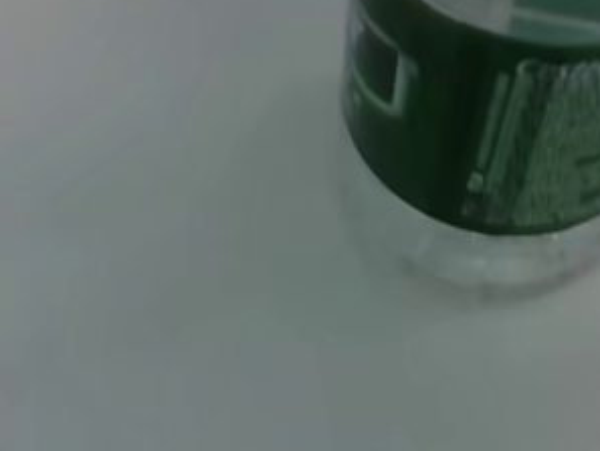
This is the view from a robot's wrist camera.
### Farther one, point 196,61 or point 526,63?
point 196,61

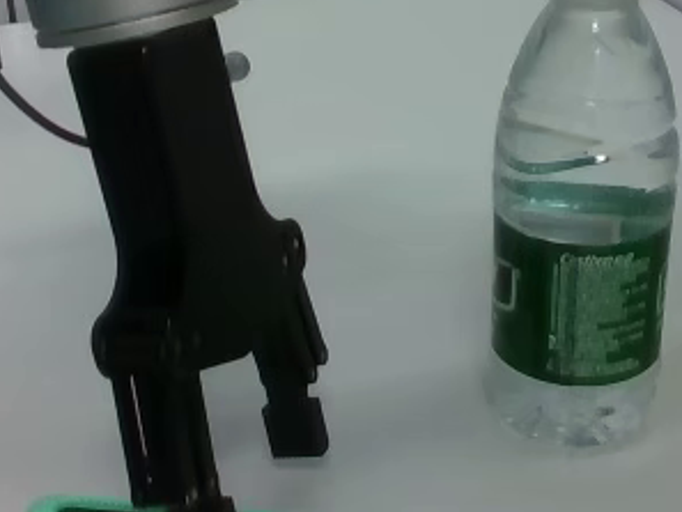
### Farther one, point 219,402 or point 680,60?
point 680,60

